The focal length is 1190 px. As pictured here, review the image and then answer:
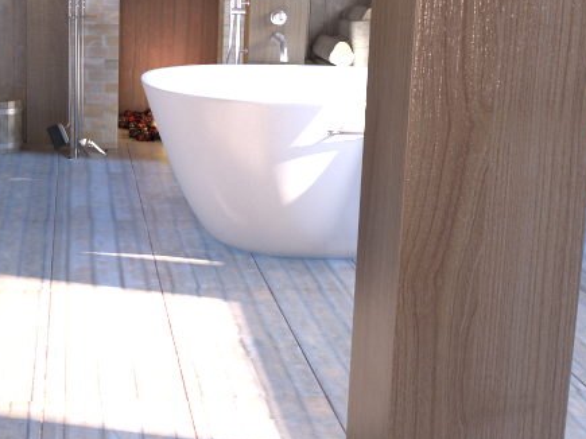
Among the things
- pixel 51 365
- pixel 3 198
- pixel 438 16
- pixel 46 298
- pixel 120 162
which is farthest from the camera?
pixel 120 162

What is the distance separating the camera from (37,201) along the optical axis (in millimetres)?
5444

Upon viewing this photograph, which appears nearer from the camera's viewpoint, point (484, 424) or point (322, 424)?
point (484, 424)

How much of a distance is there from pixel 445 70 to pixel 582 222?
0.29 metres

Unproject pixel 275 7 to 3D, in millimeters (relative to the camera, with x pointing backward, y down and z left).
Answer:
(-5464, -975, 81)

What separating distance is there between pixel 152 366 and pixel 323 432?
0.64 m

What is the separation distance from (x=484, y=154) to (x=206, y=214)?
3.17 meters

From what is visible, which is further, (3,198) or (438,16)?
(3,198)

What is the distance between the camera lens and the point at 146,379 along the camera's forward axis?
3.41 m

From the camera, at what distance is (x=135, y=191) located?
18.8 feet

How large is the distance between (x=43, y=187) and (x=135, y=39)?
2540 mm

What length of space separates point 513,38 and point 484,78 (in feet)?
0.21

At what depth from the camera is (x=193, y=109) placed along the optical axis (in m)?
4.42

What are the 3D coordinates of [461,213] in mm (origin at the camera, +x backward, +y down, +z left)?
(-1606, -8, -224)

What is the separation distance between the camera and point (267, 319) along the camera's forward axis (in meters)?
3.97

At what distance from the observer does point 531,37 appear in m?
1.56

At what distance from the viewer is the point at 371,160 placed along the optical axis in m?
1.77

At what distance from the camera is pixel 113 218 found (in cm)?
520

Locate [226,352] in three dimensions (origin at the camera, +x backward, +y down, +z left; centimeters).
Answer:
(-366, 40, 20)

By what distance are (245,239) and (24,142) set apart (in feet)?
8.64

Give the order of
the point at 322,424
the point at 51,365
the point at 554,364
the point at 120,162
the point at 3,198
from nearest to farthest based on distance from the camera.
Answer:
the point at 554,364 → the point at 322,424 → the point at 51,365 → the point at 3,198 → the point at 120,162

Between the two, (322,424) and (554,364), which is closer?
(554,364)

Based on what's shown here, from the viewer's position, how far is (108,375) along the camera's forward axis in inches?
135
